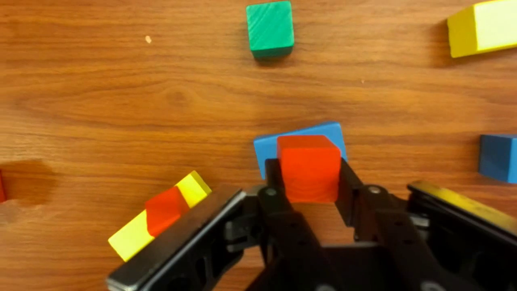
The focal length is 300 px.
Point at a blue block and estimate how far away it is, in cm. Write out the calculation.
Location: (498, 150)
Opposite edges: (498, 135), (498, 179)
Size in the image = 179 - 135 = 44 px
Real size ≈ 2.9 cm
Distance = focal length * real size / size in the image = 300 * 2.9 / 44 = 19.8 cm
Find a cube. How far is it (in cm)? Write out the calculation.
Location: (270, 15)
Opposite edges: (248, 31), (293, 27)
Size in the image = sqrt((293 - 248)^2 + (31 - 27)^2) = 45 px
Real size ≈ 2.8 cm
Distance = focal length * real size / size in the image = 300 * 2.8 / 45 = 18.7 cm
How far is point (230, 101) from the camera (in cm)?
22.4
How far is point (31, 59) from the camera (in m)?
0.23
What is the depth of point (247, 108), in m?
0.22
